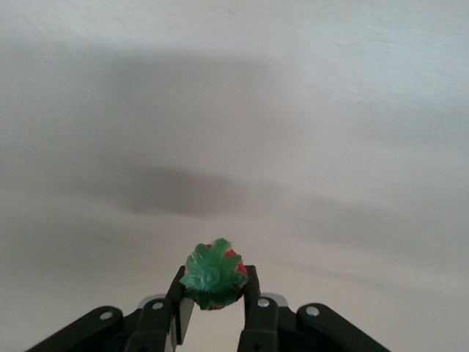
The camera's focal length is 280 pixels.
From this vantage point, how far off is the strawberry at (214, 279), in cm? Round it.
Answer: 13 cm
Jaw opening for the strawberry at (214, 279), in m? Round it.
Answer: 0.03 m
